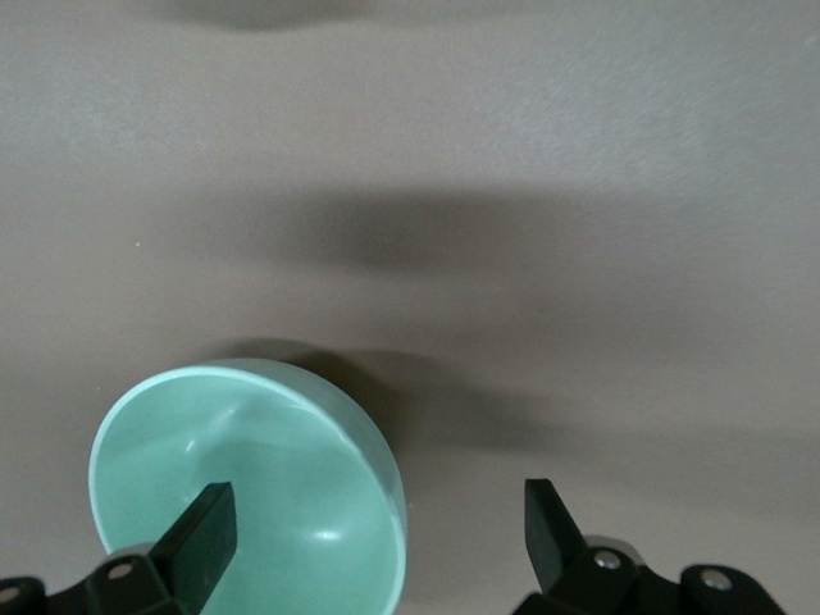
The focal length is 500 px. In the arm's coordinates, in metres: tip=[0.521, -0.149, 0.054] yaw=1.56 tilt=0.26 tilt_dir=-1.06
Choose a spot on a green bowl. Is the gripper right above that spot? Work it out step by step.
Green bowl: at (269, 428)
Where the gripper would land: (387, 475)
Offset right in the picture: about -0.070 m
Offset up in the picture: about -0.012 m, ignoring height (the point only appears above the landing spot because of the viewpoint)
Picture right, in the arm's axes = (cos(yaw), sin(yaw)) = (cos(1.56), sin(1.56)) = (0.011, 1.000)
Picture up, in the arm's axes = (-sin(yaw), cos(yaw)) = (-1.000, 0.011)
Move = offset right * picture right + offset up * picture up = -0.070 * (0.011, 1.000) + (-0.012) * (-1.000, 0.011) = (0.011, -0.070) m
Target = tip + move = (0.521, -0.149) + (0.011, -0.070) = (0.532, -0.219) m
Distance to move = sqrt(0.011^2 + (-0.070)^2) = 0.071 m
Lined up (within 0.02 m)? 0.071 >= 0.02, so no
